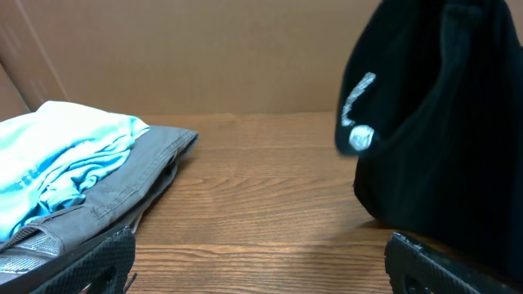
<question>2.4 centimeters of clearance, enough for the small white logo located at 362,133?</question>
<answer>Yes</answer>
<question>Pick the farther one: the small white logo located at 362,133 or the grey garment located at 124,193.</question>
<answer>It's the grey garment.</answer>
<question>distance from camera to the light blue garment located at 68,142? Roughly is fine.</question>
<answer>Roughly 31 centimeters.</answer>
